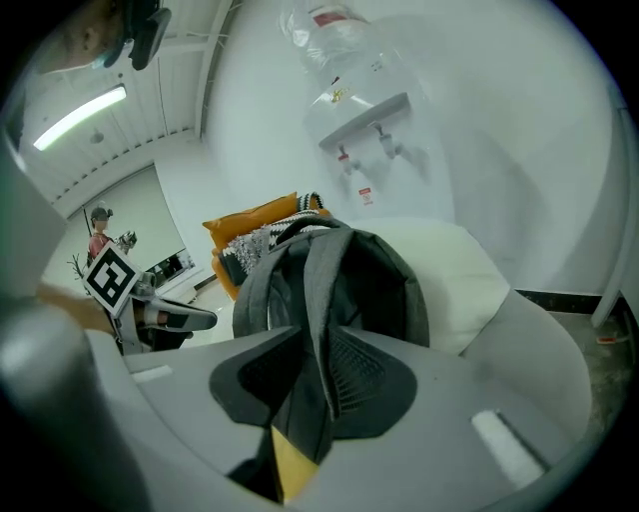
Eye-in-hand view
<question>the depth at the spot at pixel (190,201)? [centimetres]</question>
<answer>Its depth is about 211.0 centimetres.</answer>
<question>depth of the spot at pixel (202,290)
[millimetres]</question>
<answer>About 2250 millimetres from the camera.</answer>
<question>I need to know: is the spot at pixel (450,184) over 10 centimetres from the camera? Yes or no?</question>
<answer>Yes</answer>
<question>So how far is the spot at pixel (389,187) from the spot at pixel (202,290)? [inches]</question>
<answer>Straight line: 120.6 inches.</answer>
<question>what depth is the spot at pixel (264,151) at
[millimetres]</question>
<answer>1049 millimetres, roughly.</answer>
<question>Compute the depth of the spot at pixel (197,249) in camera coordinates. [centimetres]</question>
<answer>Depth: 227.4 centimetres.</answer>
